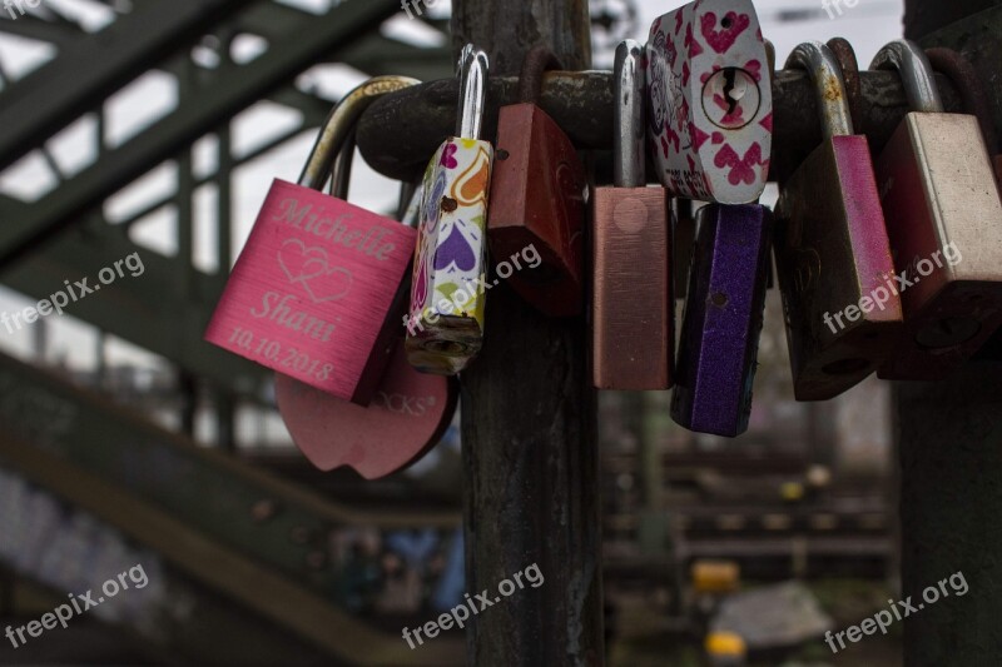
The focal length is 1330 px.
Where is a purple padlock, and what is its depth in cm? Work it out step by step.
Position in the image: (722, 319)
Edges: (707, 432), (737, 207)
Size in pixels = sqrt((737 - 707)**2 + (432 - 207)**2) = 227 px
Real size ~ 4.5 cm
Distance from the camera = focal length * real size / size in pixels = 1330 * 4.5 / 227 = 26.4 cm
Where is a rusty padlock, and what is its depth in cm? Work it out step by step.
Position in the image: (833, 249)
Edges: (826, 46), (841, 392)
Size in pixels = sqrt((841 - 826)**2 + (392 - 46)**2) = 346 px
Real size ~ 6.8 cm
Distance from the camera = focal length * real size / size in pixels = 1330 * 6.8 / 346 = 26.1 cm
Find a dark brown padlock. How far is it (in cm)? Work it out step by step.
Position in the image: (537, 197)
Edges: (530, 51), (550, 314)
Size in pixels = sqrt((550 - 530)**2 + (314 - 51)**2) = 264 px
Real size ~ 5.2 cm
Distance from the camera = focal length * real size / size in pixels = 1330 * 5.2 / 264 = 26.2 cm
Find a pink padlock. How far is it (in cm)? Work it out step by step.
Position in the image: (390, 409)
Edges: (352, 142), (367, 477)
Size in pixels = sqrt((367 - 352)**2 + (477 - 142)**2) = 335 px
Real size ~ 7.7 cm
Distance from the camera = focal length * real size / size in pixels = 1330 * 7.7 / 335 = 30.6 cm
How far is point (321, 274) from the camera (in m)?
0.300
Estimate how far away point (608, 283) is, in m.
0.262
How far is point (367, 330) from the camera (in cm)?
29.4
